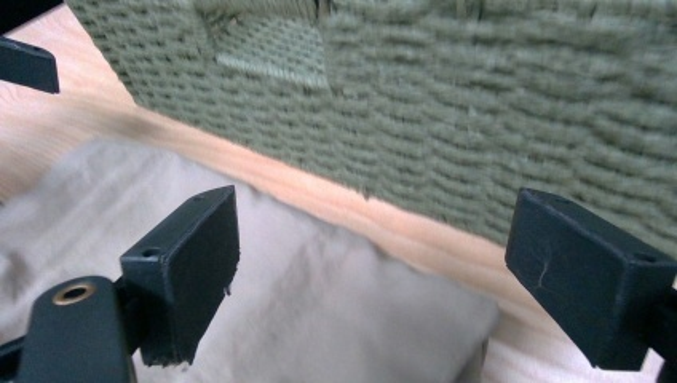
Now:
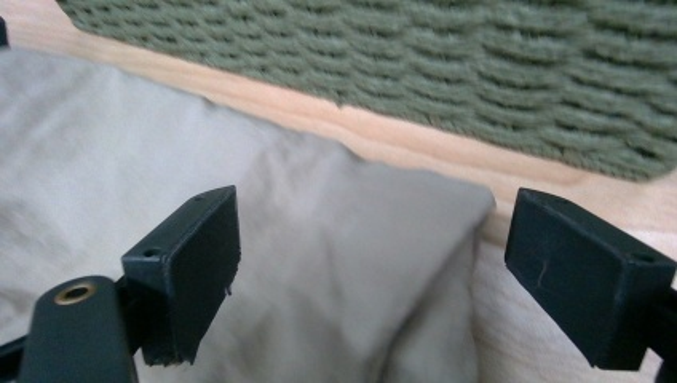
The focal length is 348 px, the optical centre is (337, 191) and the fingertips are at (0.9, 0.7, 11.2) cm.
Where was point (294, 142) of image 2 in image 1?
[329, 236]
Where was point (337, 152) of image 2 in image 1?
[365, 247]
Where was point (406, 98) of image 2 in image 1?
[427, 191]
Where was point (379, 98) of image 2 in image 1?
[402, 195]
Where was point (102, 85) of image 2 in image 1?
[165, 170]
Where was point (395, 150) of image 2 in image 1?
[414, 244]
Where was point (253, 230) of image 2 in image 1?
[293, 316]
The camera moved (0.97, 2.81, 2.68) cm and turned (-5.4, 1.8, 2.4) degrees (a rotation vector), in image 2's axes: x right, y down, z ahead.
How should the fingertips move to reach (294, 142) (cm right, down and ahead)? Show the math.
In image 1: (329, 236)
Lens distortion: small
Corrected for the turn = (329, 236) rotated by (5.4, -1.8, -2.4) degrees = (319, 204)
Shift in y = 204 - 142 = 62 px
Pixels from centre = 204 - 191 = 13 px
Depth = (focal length × move down - pixels from centre × move ahead) / shift = (348 × 2.81 - 13 × 2.68) / 62 = (977.88 - 34.84) / 62 = 943.04 / 62 = 15.2 cm
Right of the camera = (x - centre x) × depth / focal length = (294 - 337) × 15.2 / 348 = -1.9 cm
Down from the camera = (y - centre y) × depth / focal length = (142 - 191) × 15.2 / 348 = -2.1 cm
Offset = (right, down, depth) - fingertips = (-1.9, -2.1, 15.2) - (0.9, 0.7, 11.2) = (-2.8, -2.8, 4.0) cm
Is that point where the fingertips would close? no
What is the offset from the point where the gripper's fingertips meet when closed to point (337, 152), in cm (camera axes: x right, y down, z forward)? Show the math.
In image 1: (365, 247)
Lens distortion: small
Corrected for the turn = (365, 247) rotated by (5.4, -1.8, -2.4) degrees = (355, 213)
Shift in y = 213 - 152 = 61 px
Pixels from centre = 213 - 191 = 22 px
Depth = (focal length × move down - pixels from centre × move ahead) / shift = (348 × 2.81 - 22 × 2.68) / 61 = (977.88 - 58.96) / 61 = 918.92 / 61 = 15.1 cm
Right of the camera = (x - centre x) × depth / focal length = (337 - 337) × 15.1 / 348 = 0.0 cm
Down from the camera = (y - centre y) × depth / focal length = (152 - 191) × 15.1 / 348 = -1.7 cm
Offset = (right, down, depth) - fingertips = (0.0, -1.7, 15.1) - (0.9, 0.7, 11.2) = (-0.9, -2.4, 3.9) cm
Is that point where the fingertips would close? no
